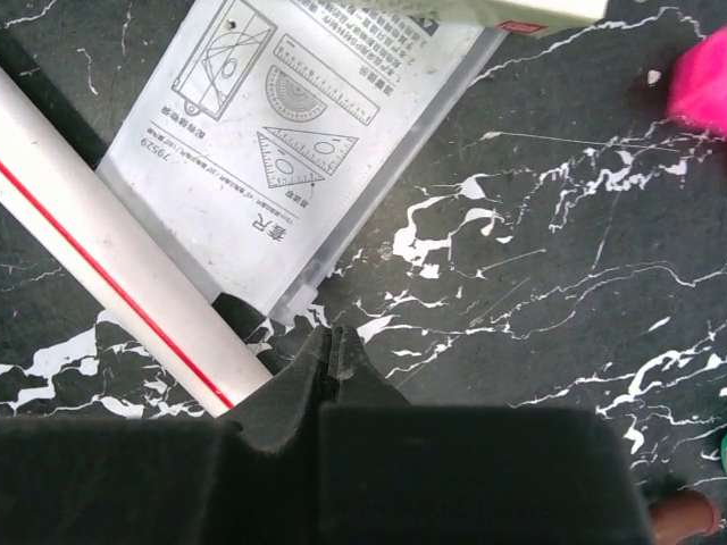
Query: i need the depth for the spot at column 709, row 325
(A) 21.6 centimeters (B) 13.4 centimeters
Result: A
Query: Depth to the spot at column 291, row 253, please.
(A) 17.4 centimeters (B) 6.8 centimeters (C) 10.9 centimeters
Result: A
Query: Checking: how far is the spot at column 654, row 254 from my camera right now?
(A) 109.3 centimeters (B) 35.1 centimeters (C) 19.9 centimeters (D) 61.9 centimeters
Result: C
